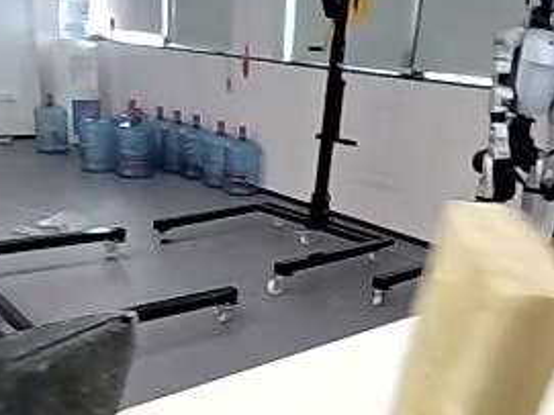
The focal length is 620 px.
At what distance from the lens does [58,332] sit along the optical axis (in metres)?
0.09

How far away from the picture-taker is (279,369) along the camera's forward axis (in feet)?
1.90

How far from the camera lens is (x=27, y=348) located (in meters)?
0.08

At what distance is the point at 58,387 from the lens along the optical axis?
0.08 meters

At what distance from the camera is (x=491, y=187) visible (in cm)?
205.6

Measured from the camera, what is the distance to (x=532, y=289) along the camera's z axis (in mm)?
81

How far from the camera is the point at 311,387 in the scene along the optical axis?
21.63 inches
